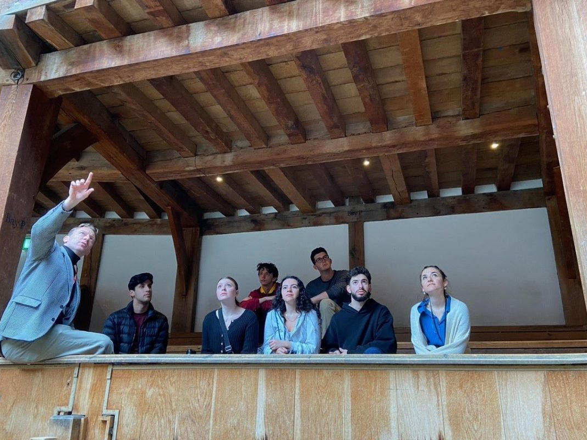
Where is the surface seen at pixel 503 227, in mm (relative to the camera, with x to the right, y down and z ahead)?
(2257, 80, 5336)

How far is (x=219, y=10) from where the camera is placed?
2.87m

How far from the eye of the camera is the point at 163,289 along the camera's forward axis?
6.26m

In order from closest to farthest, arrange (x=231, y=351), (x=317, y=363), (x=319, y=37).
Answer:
(x=317, y=363)
(x=319, y=37)
(x=231, y=351)

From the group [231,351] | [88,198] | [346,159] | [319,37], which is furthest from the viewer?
[88,198]

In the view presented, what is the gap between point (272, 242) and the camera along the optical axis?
609 cm

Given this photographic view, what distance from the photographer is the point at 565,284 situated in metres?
4.94

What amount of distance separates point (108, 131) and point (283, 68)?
163cm

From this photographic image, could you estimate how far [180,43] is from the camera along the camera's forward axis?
2.94 m

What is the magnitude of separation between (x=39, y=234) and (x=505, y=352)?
3.92m

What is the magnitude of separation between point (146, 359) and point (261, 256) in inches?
147

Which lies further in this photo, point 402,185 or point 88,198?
point 88,198

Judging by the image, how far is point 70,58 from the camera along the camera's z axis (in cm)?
319

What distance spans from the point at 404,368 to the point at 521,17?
2.35 m

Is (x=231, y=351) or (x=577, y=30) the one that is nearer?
(x=577, y=30)

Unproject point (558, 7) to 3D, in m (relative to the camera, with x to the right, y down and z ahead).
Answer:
(1.19, -0.95, 2.22)

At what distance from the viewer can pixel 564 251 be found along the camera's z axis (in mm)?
4913

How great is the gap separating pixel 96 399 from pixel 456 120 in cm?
318

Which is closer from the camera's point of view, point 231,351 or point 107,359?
point 107,359

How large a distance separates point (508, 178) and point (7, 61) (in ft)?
14.8

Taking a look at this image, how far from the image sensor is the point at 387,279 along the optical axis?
556cm

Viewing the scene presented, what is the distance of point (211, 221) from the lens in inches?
253

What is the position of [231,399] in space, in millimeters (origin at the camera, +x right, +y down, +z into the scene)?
(-270, 789, 2201)
